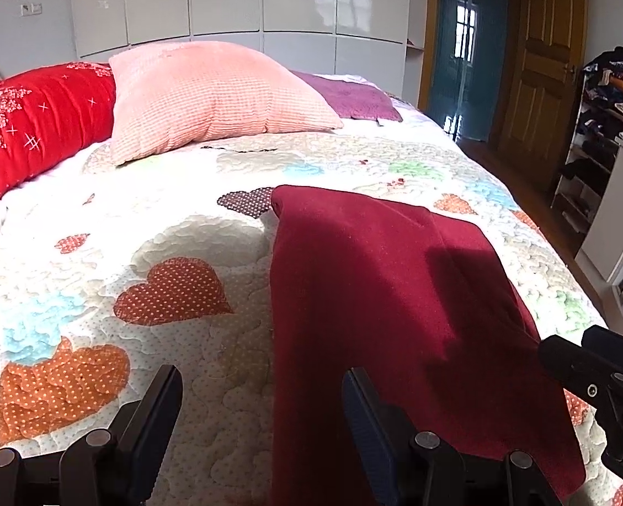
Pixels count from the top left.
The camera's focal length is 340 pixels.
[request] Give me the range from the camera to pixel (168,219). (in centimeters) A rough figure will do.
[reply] I'd say 36 centimeters.
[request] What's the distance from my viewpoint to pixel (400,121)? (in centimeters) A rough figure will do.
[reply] Around 76 centimeters.
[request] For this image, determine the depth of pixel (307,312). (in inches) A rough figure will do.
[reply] It's about 7 inches away.
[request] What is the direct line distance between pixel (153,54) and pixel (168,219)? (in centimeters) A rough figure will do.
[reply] It's about 43 centimeters.
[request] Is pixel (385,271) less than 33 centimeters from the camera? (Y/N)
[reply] Y
